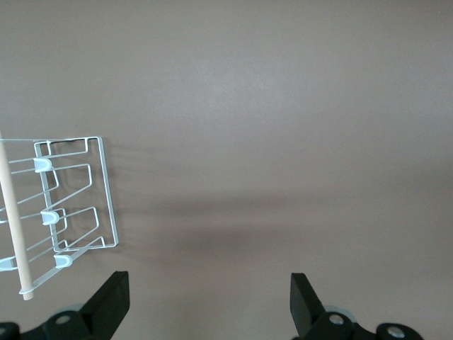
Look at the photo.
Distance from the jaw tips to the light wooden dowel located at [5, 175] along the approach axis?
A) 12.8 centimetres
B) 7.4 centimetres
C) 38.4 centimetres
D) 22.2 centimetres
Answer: D
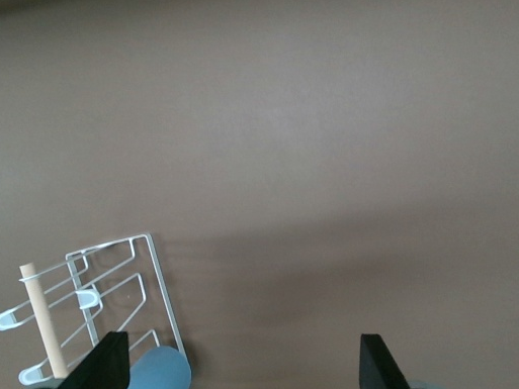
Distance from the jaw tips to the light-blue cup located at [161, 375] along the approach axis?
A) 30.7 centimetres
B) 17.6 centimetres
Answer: A
